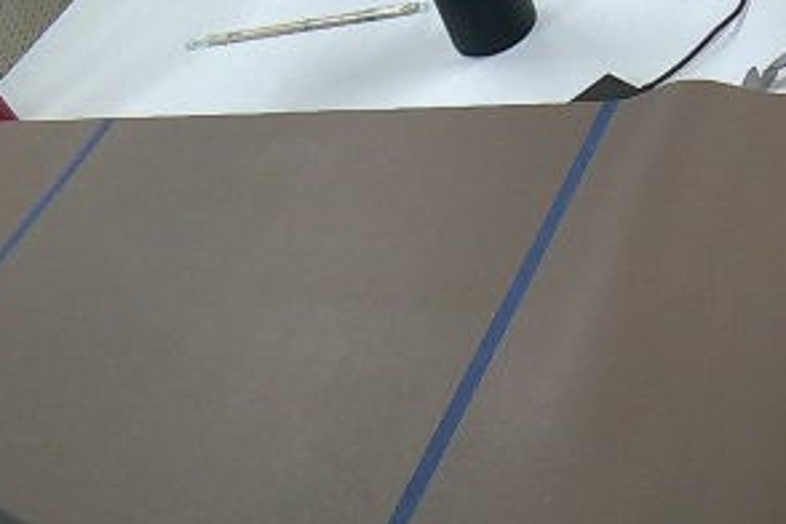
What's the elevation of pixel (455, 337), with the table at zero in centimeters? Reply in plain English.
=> Pixel (455, 337) is 0.0 centimeters above the table.
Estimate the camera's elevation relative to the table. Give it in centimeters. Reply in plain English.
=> The lens's height over the table is 40.1 centimeters.
